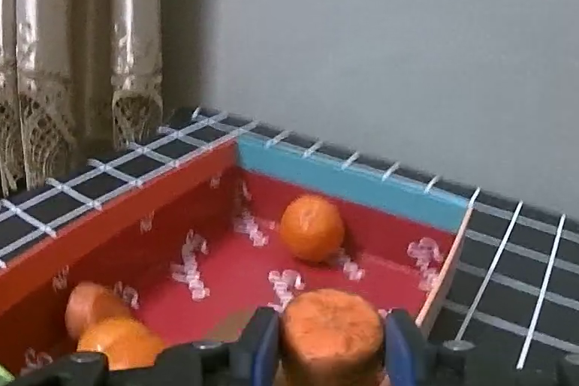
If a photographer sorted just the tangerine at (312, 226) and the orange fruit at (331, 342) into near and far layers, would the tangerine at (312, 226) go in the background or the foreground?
The background.
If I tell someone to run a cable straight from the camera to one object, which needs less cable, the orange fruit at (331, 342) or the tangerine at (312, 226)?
The orange fruit.
